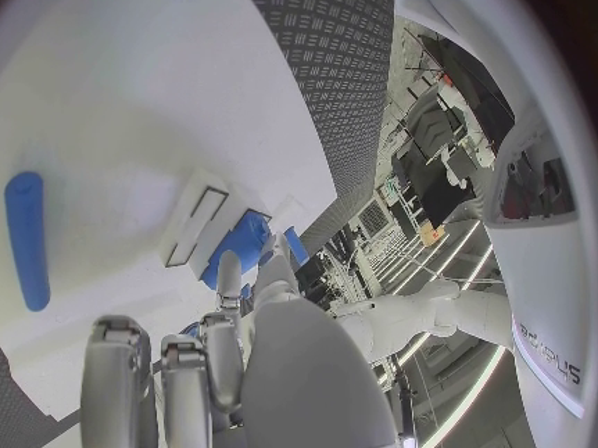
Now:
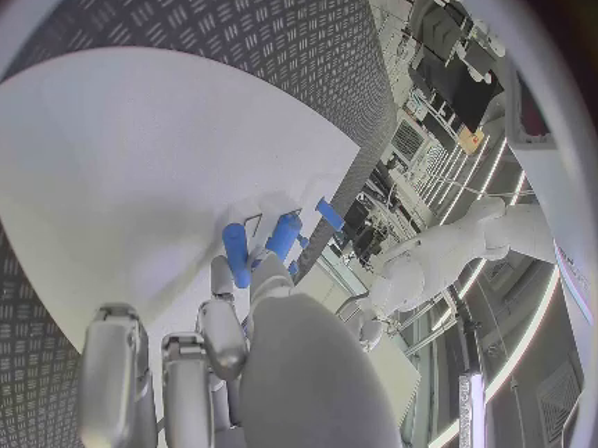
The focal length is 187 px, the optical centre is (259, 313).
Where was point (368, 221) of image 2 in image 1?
[323, 277]
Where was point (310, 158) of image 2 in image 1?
[292, 172]
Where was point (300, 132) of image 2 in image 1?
[293, 134]
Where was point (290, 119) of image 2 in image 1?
[288, 112]
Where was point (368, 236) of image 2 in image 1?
[320, 292]
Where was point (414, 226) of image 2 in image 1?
[366, 293]
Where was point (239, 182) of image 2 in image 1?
[215, 142]
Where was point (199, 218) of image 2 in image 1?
[155, 154]
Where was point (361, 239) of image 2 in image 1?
[313, 293]
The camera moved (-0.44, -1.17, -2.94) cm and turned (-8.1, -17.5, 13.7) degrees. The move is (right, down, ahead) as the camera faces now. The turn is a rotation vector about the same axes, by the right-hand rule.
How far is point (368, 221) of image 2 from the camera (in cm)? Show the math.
In image 1: (323, 277)
Lens distortion: too large to triangulate
Depth by eye ≈ 147.0 cm
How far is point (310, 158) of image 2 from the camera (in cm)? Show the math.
In image 1: (292, 172)
Lens distortion: too large to triangulate
Depth by eye ≈ 14.7 cm
